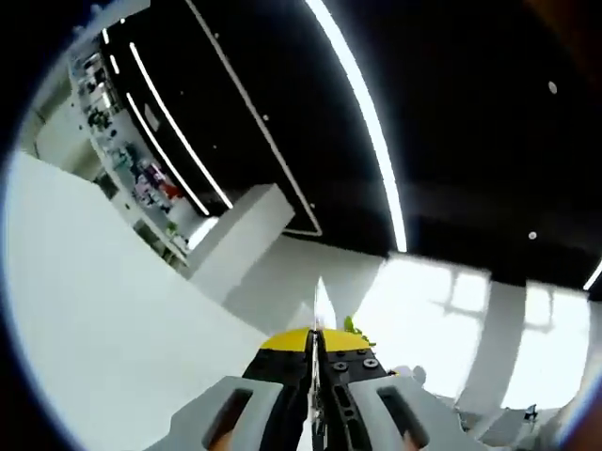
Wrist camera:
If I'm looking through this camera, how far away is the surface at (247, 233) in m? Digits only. 2.93
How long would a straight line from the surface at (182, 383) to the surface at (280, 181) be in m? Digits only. 3.27
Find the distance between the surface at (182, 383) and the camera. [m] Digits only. 0.13
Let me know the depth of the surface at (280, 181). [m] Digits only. 3.20
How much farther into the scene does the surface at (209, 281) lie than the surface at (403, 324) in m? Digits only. 0.43
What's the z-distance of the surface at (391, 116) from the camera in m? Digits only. 1.63
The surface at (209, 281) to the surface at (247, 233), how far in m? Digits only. 0.93
